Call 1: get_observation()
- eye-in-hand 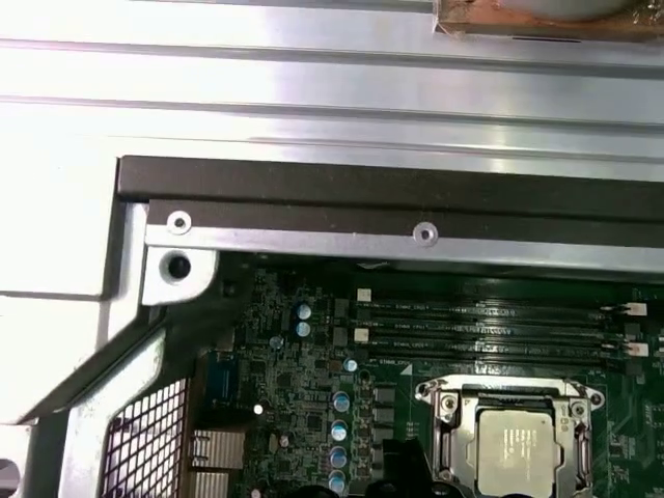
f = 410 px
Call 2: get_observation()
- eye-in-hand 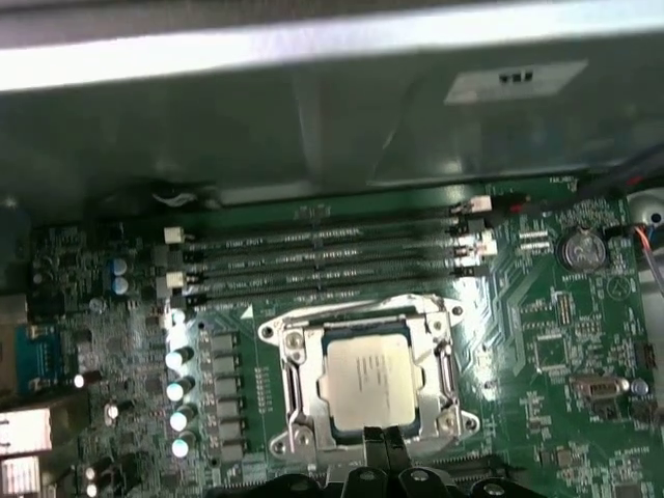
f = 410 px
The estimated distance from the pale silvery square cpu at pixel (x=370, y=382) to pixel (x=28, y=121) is 0.162 m.
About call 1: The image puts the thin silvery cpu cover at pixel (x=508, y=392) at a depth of 0.218 m.
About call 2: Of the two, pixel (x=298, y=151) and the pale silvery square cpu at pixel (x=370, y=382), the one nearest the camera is pixel (x=298, y=151).
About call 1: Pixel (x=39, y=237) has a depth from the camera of 0.082 m.
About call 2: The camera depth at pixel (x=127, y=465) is 0.189 m.
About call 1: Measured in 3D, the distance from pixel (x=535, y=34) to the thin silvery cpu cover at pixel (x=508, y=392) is 0.227 m.
